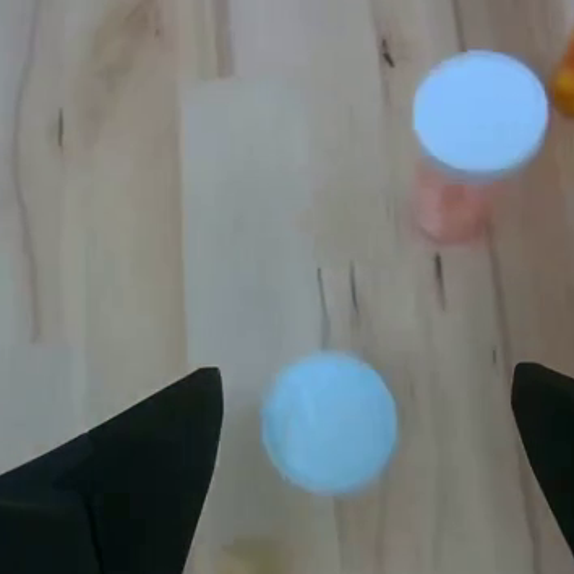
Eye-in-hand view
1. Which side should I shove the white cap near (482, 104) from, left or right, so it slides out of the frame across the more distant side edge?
right
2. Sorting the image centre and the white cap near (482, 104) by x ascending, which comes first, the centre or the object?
the centre
